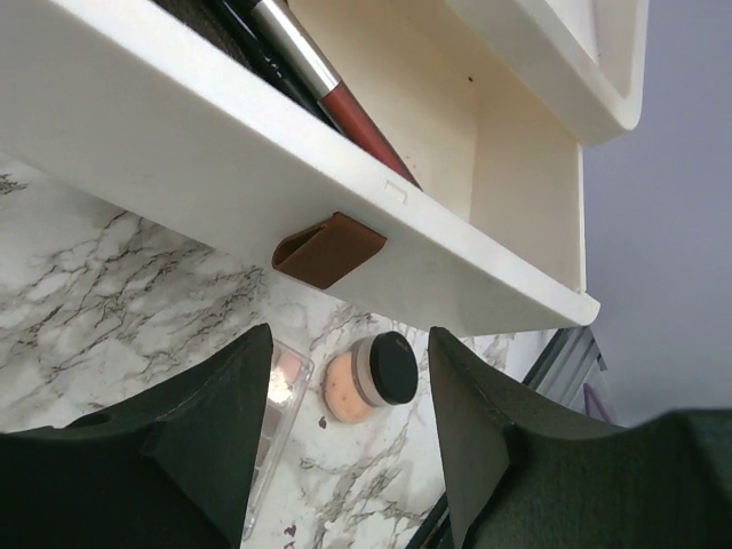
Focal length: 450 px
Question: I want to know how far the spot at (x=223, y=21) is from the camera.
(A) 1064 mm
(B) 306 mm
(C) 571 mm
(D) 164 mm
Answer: (D) 164 mm

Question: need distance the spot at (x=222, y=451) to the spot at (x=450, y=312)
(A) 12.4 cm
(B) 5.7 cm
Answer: (A) 12.4 cm

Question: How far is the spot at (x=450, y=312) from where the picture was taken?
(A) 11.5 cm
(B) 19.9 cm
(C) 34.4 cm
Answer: (B) 19.9 cm

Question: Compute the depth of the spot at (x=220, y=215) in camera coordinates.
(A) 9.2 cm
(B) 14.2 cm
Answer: (B) 14.2 cm

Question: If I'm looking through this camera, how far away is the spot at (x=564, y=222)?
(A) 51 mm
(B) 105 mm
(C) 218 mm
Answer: (C) 218 mm

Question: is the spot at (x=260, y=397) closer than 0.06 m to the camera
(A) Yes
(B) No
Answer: (B) No

